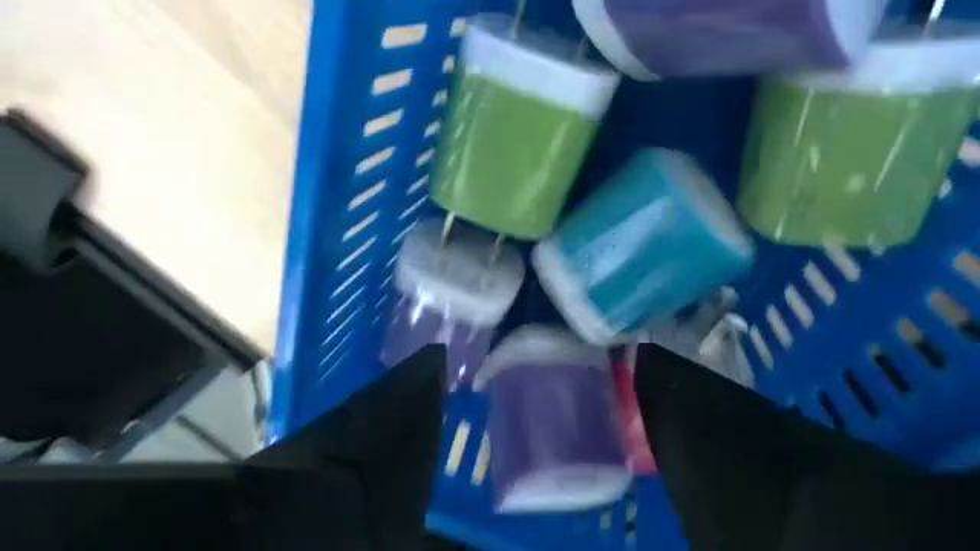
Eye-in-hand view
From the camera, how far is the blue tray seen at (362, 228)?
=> Approx. 3.7in.
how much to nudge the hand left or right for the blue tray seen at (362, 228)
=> Left 1.4in.
